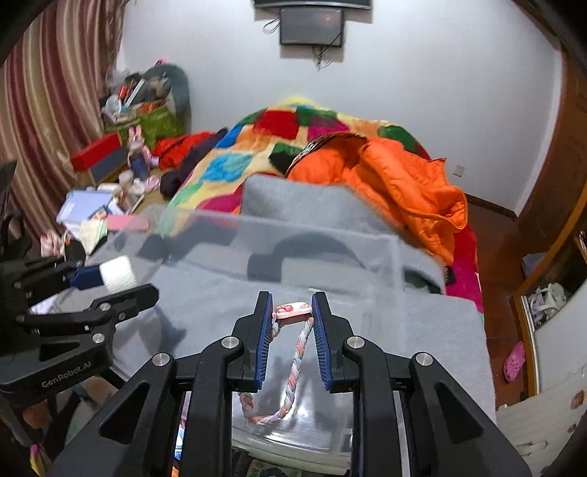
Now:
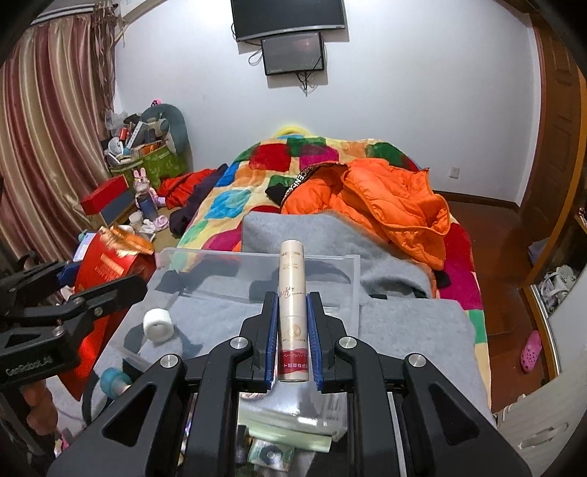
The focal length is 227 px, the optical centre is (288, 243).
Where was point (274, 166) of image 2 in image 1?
[280, 132]
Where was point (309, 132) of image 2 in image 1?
[318, 105]
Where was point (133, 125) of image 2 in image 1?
[134, 83]
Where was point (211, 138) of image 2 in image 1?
[214, 102]
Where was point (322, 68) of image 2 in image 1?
[340, 45]
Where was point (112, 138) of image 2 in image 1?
[111, 96]
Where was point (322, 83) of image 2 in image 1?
[337, 60]
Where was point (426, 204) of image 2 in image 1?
[442, 194]
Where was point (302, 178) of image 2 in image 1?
[312, 147]
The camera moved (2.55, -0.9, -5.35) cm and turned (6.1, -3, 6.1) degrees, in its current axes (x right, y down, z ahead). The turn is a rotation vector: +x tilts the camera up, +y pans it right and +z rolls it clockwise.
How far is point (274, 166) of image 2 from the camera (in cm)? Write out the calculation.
Match in image 1: (280, 132)
Lens distortion: too large to triangulate
Estimated depth ≈ 76.5 cm
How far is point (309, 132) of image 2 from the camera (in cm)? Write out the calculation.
Match in image 1: (318, 105)
Lens distortion: too large to triangulate
Estimated depth ≈ 153.3 cm
